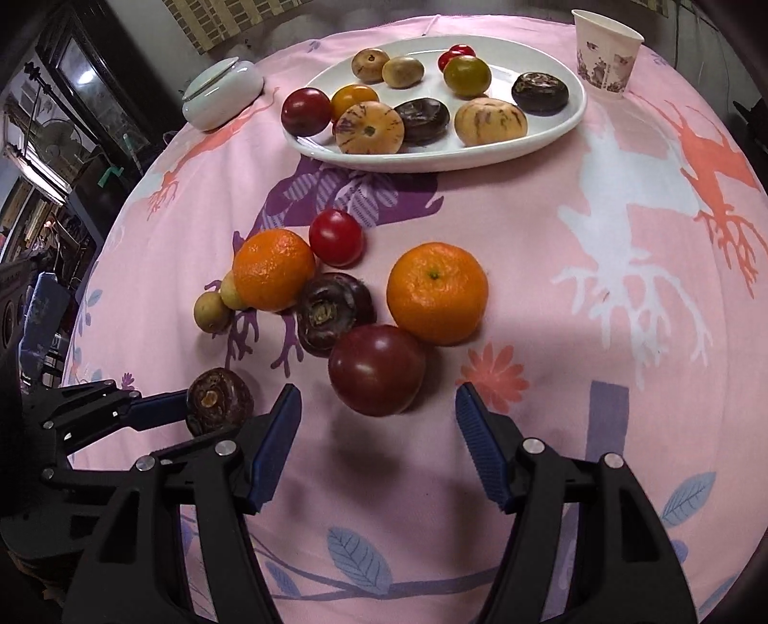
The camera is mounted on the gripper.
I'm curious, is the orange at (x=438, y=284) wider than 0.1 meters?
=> No
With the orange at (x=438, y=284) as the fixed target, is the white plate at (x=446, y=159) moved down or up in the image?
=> Down
